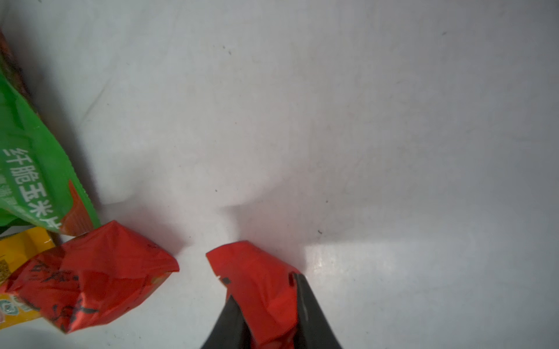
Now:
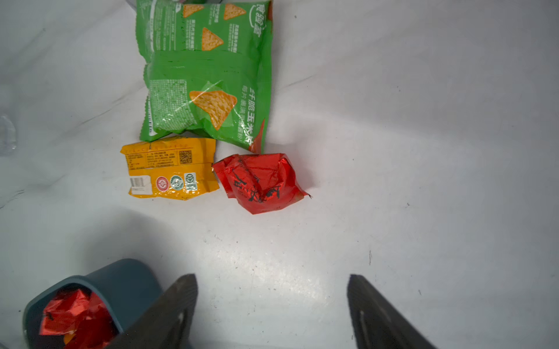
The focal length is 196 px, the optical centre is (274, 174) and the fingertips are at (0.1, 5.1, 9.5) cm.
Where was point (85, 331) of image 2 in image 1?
out of view
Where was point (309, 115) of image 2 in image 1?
[130, 145]
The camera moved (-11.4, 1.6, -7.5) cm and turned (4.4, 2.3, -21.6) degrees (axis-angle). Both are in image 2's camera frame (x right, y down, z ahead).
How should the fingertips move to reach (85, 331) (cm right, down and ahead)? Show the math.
In image 1: out of view, so can't triangulate
Estimated depth ≈ 20.8 cm
Right of the camera ≈ -20.1 cm
Down from the camera ≈ 15.7 cm
Offset = (right, down, depth) − fingertips = (-20.1, 15.7, 20.8) − (0.1, 5.1, 9.5) = (-20.2, 10.6, 11.3) cm
If I closed now, would that point be between the fingertips? no
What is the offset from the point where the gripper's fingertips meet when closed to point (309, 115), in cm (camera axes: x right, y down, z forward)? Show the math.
In image 1: (130, 145)
Lens distortion: small
With the camera's turn undone = (130, 145) rotated by (-4.4, -2.3, 21.6) degrees = (139, 107)
Shift in x = 139 − 309 = -170 px
Pixels from centre = 139 − 274 = -135 px
Depth = (focal length × move right − pixels from centre × move ahead) ÷ shift = (196 × (-11.4) − (-135) × (-7.5)) ÷ (-170) = (-2234.4 − 1012.5) ÷ (-170) = -3246.9 ÷ (-170) = 19.1 cm
Right of the camera ≈ 3.4 cm
Down from the camera ≈ -5.4 cm
Offset = (right, down, depth) − fingertips = (3.4, -5.4, 19.1) − (0.1, 5.1, 9.5) = (3.3, -10.5, 9.6) cm
If I closed now, would that point be between the fingertips? no
